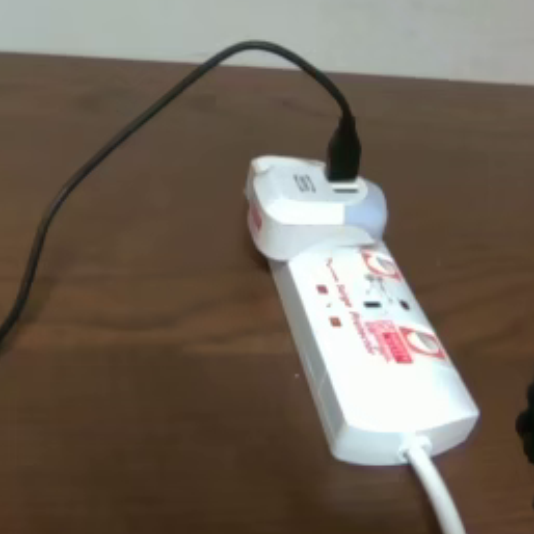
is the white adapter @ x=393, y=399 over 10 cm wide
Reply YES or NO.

NO.

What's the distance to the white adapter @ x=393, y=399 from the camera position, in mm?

About 277 mm.

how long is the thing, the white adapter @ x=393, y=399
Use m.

About 0.152 m.

